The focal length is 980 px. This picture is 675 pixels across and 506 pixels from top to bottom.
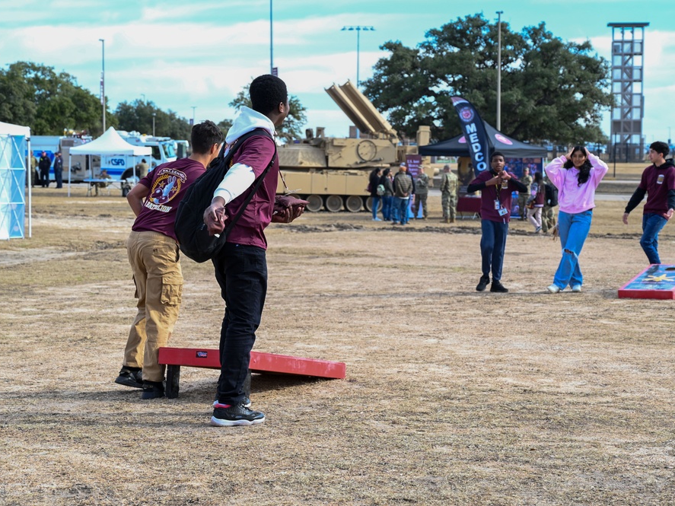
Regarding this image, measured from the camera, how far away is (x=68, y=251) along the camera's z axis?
18129mm

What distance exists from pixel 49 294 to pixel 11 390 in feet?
18.0

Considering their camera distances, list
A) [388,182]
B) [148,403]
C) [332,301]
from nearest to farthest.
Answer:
[148,403]
[332,301]
[388,182]

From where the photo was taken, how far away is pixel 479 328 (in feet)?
30.4

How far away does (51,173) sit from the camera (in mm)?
52922

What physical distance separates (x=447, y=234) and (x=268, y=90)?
58.5ft

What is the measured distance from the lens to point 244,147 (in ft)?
17.3

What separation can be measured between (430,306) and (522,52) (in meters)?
50.4

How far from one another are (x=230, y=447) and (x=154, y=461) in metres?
0.43

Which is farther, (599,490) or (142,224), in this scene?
(142,224)

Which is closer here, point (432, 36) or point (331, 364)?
point (331, 364)

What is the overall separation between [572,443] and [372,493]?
52.9 inches

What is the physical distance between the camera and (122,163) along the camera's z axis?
4275 centimetres

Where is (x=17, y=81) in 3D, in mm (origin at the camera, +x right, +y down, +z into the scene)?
(-25524, -13674, 78306)

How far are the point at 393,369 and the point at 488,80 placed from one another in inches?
2025

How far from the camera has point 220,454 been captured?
192 inches

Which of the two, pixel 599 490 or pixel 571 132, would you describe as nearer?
pixel 599 490

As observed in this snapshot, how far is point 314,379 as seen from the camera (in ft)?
22.3

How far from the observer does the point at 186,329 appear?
30.0 feet

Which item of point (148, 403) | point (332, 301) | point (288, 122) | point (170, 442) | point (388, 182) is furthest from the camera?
point (288, 122)

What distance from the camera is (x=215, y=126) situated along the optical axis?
6.24 meters

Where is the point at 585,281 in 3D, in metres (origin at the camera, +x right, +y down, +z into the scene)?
(3.33, 0.39, 13.10)

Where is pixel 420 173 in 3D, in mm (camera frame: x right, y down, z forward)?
(2470, -2356, 29108)
